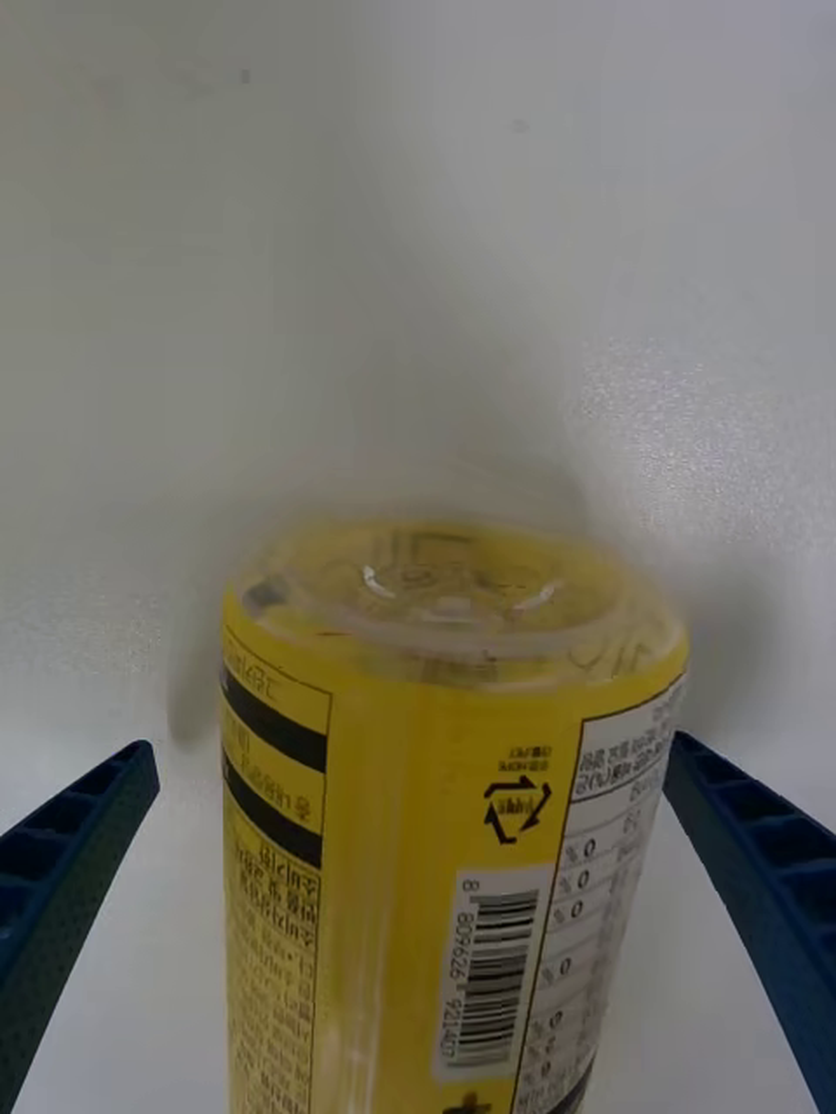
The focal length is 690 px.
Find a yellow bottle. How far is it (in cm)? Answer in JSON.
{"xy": [439, 806], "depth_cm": 7.1}
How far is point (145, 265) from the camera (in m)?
0.12
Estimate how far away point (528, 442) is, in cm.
11.9
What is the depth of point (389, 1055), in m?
0.08
